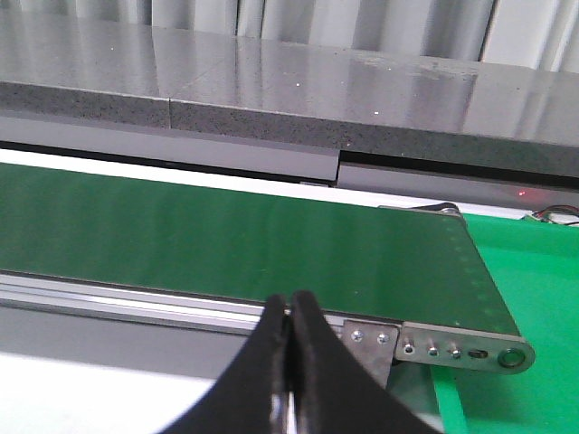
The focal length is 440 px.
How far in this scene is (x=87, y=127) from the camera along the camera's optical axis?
0.587 m

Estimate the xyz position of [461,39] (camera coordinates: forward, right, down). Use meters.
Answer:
(1.089, 0.425, -0.405)

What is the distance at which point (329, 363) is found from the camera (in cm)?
7.9

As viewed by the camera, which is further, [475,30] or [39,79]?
[475,30]

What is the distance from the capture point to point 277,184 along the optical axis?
1.946ft

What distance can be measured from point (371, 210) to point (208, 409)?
34.5 cm

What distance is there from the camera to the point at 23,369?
305mm

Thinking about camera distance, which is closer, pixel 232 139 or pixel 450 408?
pixel 450 408

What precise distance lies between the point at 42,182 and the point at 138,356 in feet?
0.597

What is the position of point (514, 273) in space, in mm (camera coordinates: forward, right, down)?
(452, 229, 67)

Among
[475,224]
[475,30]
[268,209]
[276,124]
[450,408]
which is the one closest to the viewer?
[450,408]

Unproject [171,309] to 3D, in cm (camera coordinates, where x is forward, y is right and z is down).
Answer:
(28.5, -7.3, 6.6)

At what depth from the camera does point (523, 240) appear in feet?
1.591

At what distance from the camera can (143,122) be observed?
22.35 inches

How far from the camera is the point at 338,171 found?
1.970 ft

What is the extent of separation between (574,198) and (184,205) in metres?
0.503

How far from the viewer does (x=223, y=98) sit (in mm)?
582

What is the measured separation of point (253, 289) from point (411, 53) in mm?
929

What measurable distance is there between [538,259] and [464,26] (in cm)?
78.6

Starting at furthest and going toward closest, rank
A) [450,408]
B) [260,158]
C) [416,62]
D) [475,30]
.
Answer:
[475,30] > [416,62] > [260,158] > [450,408]

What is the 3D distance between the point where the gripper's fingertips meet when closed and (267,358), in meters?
0.036

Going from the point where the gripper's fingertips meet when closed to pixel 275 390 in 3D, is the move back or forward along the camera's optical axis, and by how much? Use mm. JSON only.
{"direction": "back", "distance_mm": 45}

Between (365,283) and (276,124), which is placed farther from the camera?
(276,124)

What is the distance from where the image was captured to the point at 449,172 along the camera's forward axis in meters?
0.591

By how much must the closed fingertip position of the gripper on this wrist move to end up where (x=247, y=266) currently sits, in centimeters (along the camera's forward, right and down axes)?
(19.5, -3.0, 1.0)

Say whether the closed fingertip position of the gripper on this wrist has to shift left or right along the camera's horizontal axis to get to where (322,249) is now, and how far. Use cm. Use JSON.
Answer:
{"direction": "right", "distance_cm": 2.4}

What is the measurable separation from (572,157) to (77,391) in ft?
1.868
